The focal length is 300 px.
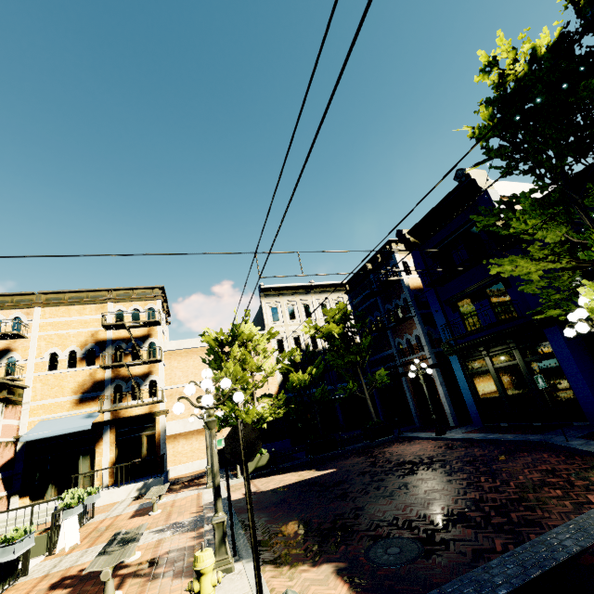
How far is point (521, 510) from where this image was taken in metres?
5.75

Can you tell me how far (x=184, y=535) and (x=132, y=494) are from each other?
9.54m

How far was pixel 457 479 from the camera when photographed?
8188 mm

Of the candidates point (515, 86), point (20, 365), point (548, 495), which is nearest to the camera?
point (548, 495)

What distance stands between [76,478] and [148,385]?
6116mm

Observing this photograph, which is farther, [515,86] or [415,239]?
[415,239]

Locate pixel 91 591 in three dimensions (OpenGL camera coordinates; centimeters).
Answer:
(-399, -572, -577)

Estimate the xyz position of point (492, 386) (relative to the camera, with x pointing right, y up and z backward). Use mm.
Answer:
(9281, -4255, -14109)

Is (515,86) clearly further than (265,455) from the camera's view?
No

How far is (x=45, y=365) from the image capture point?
17875mm

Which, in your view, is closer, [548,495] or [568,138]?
[548,495]

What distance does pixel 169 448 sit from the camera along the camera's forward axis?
65.9 ft

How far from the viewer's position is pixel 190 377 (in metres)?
22.2

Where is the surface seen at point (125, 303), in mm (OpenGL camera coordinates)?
(-11847, -482, -20547)

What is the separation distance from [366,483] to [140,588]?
6577 mm

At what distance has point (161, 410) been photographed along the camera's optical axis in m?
18.4

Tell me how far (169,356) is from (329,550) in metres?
19.5

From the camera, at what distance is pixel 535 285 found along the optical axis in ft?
29.0

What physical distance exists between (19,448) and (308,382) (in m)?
15.9

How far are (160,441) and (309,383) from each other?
9889 mm

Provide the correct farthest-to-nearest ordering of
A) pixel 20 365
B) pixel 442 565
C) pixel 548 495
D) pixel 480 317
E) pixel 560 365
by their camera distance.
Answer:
pixel 20 365 > pixel 480 317 > pixel 560 365 > pixel 548 495 > pixel 442 565

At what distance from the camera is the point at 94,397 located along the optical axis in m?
17.9

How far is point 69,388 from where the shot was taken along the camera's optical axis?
17.8 m
